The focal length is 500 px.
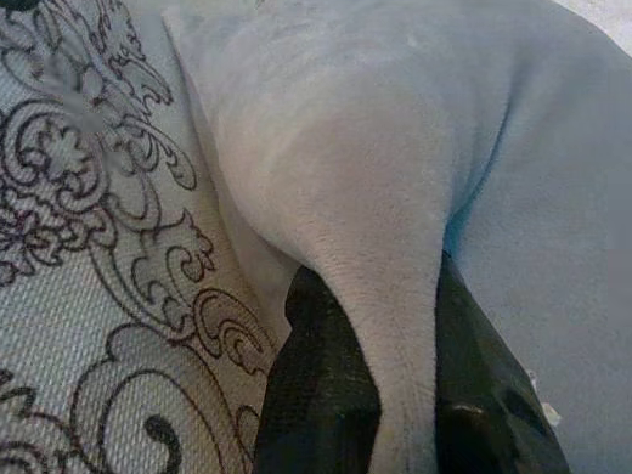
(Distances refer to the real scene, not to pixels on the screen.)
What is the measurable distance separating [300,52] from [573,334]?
0.093 meters

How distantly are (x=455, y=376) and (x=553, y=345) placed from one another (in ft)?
0.134

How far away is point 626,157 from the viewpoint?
12.5 centimetres

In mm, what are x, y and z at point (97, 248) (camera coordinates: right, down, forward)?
(-49, 3, 116)

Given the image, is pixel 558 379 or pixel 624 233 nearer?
pixel 558 379

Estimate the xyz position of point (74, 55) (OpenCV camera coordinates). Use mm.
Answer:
(-76, -57, 160)

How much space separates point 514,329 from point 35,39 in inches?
5.78

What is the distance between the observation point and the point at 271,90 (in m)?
0.121

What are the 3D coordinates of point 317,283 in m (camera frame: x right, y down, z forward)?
(0.000, 0.007, 0.069)

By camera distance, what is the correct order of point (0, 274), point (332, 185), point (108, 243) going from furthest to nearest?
point (108, 243) → point (0, 274) → point (332, 185)

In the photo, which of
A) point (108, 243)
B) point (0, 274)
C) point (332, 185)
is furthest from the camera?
point (108, 243)

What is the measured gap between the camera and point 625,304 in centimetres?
9.9

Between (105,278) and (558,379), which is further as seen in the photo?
(105,278)

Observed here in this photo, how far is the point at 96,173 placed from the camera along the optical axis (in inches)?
5.20

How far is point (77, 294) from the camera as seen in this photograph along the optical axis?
0.105 metres

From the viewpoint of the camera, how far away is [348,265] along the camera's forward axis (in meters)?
0.068

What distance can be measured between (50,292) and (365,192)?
6.8cm

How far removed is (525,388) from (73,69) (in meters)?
0.153

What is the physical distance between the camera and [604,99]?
0.136m

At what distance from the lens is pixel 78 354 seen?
97mm

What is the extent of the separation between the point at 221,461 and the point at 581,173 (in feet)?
0.344

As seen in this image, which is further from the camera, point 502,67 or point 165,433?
point 502,67

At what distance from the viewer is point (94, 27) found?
18.5cm
